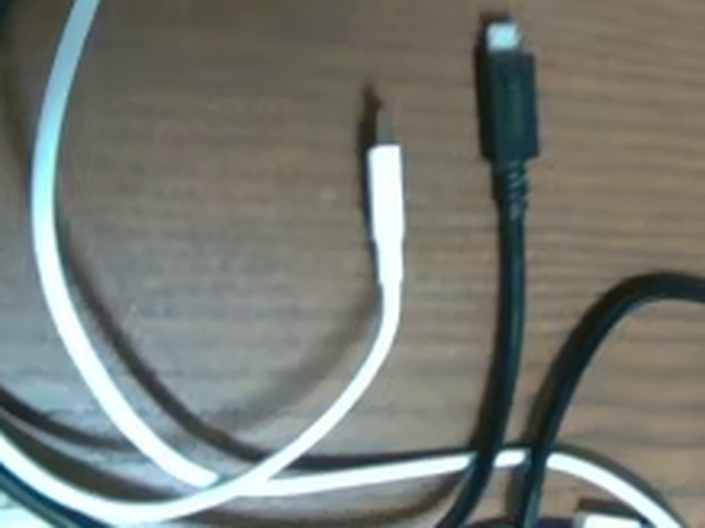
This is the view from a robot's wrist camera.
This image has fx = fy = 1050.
pixel x=24, y=239 depth value: 181 millimeters.
pixel x=278, y=140 ↔ pixel x=680, y=127 distance: 90 millimeters.
pixel x=243, y=56 z-depth: 189 millimeters.
